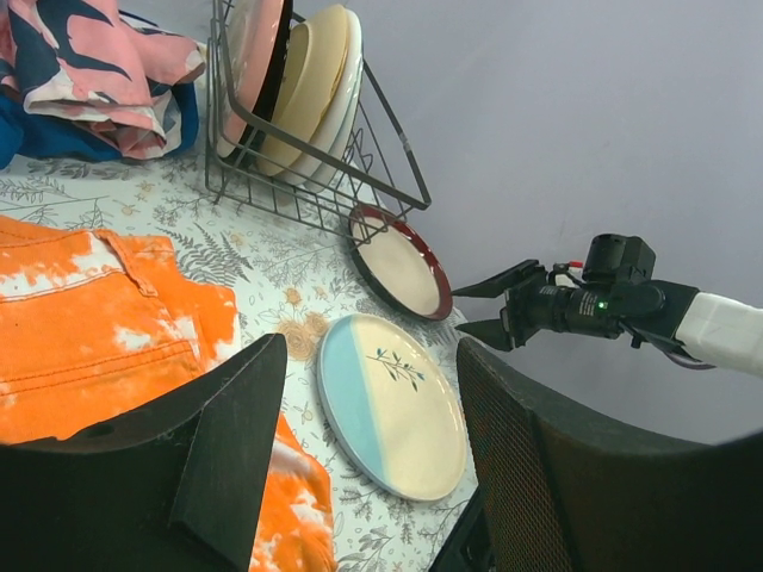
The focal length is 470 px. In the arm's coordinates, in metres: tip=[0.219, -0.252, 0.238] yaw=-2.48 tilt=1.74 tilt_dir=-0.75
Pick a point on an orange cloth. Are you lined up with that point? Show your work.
Orange cloth: at (107, 328)
Spot straight below the gripper: (98, 561)
Error right in the image ≈ -0.062 m
Error up in the image ≈ 0.103 m
Image right, in the arm's axes = (cos(yaw), sin(yaw)) = (cos(-2.48), sin(-2.48)) = (-0.789, -0.614)
Image up, in the arm's axes = (-sin(yaw), cos(yaw)) = (0.614, -0.789)
Move = error right × image right + error up × image up = -0.062 × (-0.789, -0.614) + 0.103 × (0.614, -0.789) = (0.112, -0.043) m
Target = tip + move = (0.219, -0.252) + (0.112, -0.043) = (0.331, -0.295) m
Length of the move = √(0.112² + (-0.043)²) = 0.120 m
Lined up (within 0.02 m)? 0.120 ≥ 0.02, so no
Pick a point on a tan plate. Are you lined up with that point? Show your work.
Tan plate: at (316, 54)
Spot straight below the gripper: (98, 561)
Error right in the image ≈ -0.052 m (measured parallel to the ground, though from here the point appears right of the landing spot)
Error up in the image ≈ 0.408 m
Image right, in the arm's axes = (cos(yaw), sin(yaw)) = (cos(-2.48), sin(-2.48)) = (-0.789, -0.614)
Image up, in the arm's axes = (-sin(yaw), cos(yaw)) = (0.614, -0.789)
Move = error right × image right + error up × image up = -0.052 × (-0.789, -0.614) + 0.408 × (0.614, -0.789) = (0.292, -0.290) m
Target = tip + move = (0.219, -0.252) + (0.292, -0.290) = (0.511, -0.542) m
Length of the move = √(0.292² + (-0.290)²) = 0.412 m
Lined up (within 0.02 m)? 0.412 ≥ 0.02, so no
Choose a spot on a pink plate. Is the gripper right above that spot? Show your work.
Pink plate: at (255, 18)
Spot straight below the gripper: (98, 561)
Error right in the image ≈ -0.112 m (measured parallel to the ground, though from here the point appears right of the landing spot)
Error up in the image ≈ 0.365 m
Image right, in the arm's axes = (cos(yaw), sin(yaw)) = (cos(-2.48), sin(-2.48)) = (-0.789, -0.614)
Image up, in the arm's axes = (-sin(yaw), cos(yaw)) = (0.614, -0.789)
Move = error right × image right + error up × image up = -0.112 × (-0.789, -0.614) + 0.365 × (0.614, -0.789) = (0.312, -0.219) m
Target = tip + move = (0.219, -0.252) + (0.312, -0.219) = (0.531, -0.471) m
Length of the move = √(0.312² + (-0.219)²) = 0.381 m
Lined up (within 0.02 m)? 0.381 ≥ 0.02, so no
